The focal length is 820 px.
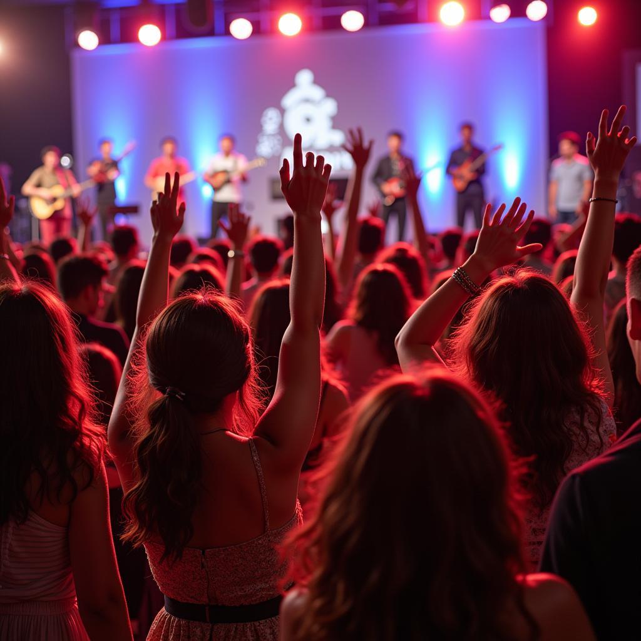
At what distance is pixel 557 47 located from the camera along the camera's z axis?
41.1 ft

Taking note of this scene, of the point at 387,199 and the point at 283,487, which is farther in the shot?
the point at 387,199

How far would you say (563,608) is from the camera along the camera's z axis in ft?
3.36

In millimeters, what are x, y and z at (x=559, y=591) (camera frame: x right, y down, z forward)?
(300, 341, 1035)

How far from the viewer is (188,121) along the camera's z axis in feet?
46.3

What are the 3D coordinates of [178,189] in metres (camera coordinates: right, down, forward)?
(-0.42, -0.39, 2.45)

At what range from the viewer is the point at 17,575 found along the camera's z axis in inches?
62.0

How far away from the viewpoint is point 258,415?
194cm

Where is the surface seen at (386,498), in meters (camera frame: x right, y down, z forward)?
(0.08, 0.22, 1.00)

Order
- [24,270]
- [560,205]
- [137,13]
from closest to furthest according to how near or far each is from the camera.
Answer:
[24,270] → [560,205] → [137,13]

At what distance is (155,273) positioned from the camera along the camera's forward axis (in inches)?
87.0

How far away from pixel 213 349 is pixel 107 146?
37.8 feet

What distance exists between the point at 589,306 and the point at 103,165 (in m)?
10.9

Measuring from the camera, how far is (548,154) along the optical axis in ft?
42.4

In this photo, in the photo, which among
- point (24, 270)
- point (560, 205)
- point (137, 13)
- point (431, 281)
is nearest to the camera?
point (24, 270)

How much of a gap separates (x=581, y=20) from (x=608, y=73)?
182cm

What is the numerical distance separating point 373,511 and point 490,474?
0.15 metres

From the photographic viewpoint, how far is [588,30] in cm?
1228

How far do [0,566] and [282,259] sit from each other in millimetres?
3213

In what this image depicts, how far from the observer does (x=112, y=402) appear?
2.73 m

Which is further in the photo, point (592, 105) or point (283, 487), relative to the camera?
point (592, 105)

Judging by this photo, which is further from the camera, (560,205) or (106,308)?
(560,205)

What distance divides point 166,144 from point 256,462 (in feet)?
38.0
